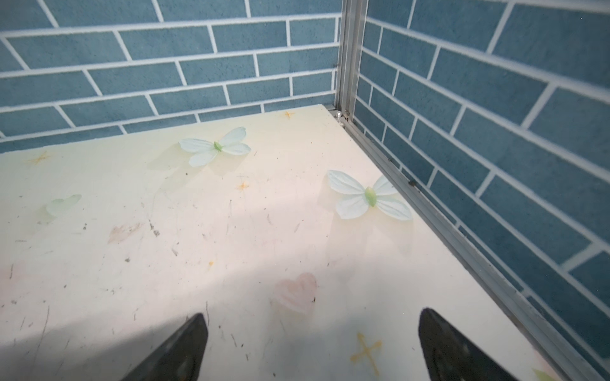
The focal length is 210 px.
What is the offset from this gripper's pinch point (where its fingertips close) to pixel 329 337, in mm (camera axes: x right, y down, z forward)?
(16, 49, 70)

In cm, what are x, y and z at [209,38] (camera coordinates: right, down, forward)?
(-16.2, -24.3, 34.6)

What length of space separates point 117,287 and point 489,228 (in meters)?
0.385

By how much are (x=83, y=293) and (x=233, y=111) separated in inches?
13.59

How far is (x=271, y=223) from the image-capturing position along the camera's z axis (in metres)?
0.237

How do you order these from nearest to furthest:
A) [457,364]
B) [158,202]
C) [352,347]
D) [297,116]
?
1. [457,364]
2. [352,347]
3. [158,202]
4. [297,116]

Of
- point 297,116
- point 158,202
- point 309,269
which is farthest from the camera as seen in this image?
point 297,116

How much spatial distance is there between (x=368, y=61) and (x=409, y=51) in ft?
0.344

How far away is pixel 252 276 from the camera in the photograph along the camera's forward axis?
196 millimetres

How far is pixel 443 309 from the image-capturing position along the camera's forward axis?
0.179 metres

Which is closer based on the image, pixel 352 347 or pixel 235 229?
pixel 352 347

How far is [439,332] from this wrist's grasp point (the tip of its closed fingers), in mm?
51

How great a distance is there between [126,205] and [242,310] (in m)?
0.197

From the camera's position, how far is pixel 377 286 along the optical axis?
0.191 m

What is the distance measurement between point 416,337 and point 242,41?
17.62 inches

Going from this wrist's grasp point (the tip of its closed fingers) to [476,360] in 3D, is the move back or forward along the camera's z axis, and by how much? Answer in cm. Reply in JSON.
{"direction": "back", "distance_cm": 2.9}

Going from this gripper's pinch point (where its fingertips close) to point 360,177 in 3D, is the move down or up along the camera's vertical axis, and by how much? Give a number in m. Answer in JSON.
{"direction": "up", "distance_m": 0.077}

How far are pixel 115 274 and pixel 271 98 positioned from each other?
366mm

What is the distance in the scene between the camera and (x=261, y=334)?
165 mm

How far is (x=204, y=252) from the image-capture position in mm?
212

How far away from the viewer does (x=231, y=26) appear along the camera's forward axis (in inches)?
13.62

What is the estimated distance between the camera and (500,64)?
20.1 centimetres

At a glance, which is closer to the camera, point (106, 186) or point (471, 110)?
point (471, 110)

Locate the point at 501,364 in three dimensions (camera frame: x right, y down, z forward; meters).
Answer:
(0.137, 0.111, 0.153)

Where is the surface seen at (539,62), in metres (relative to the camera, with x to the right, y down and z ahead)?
(0.188, -0.105, 0.176)

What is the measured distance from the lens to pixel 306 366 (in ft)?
0.498

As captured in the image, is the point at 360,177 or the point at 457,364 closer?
the point at 457,364
